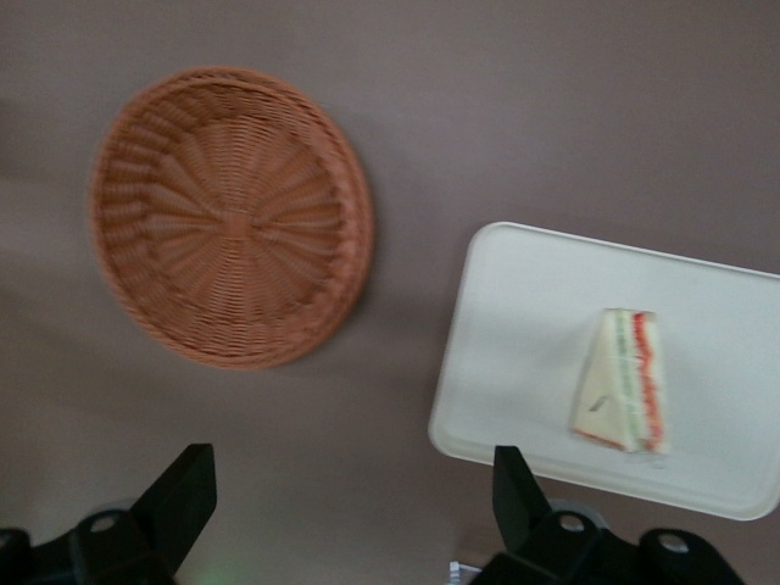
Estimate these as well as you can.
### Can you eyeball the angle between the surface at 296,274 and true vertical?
approximately 87 deg

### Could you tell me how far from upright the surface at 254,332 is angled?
approximately 47 deg

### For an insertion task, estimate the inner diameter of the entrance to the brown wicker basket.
approximately 27.3 centimetres

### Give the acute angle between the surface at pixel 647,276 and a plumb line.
approximately 90 deg

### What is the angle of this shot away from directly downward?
approximately 12 deg

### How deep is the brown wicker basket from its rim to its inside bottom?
approximately 4.6 centimetres

